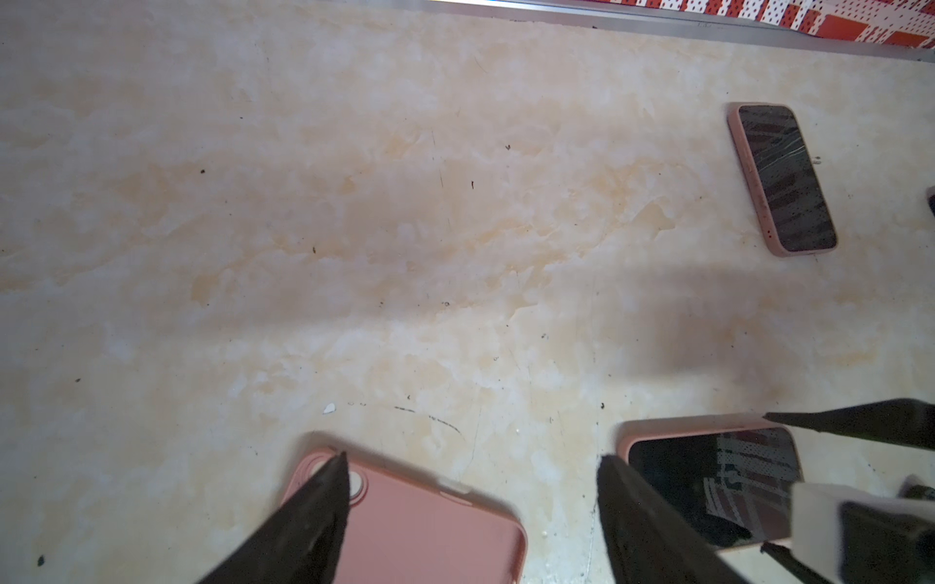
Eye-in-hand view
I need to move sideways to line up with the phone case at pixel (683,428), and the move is 16 cm right.
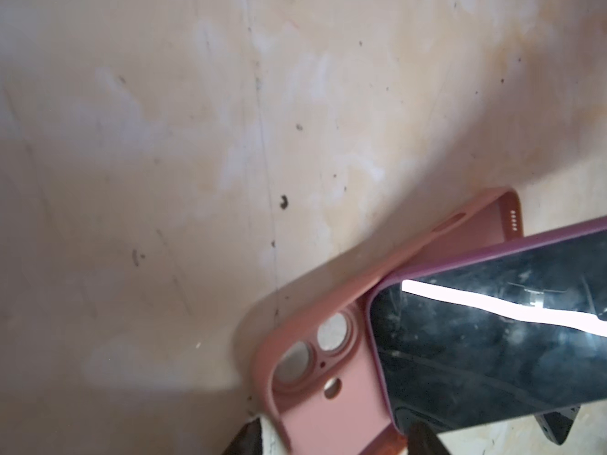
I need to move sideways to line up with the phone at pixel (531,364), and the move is 8 cm right.
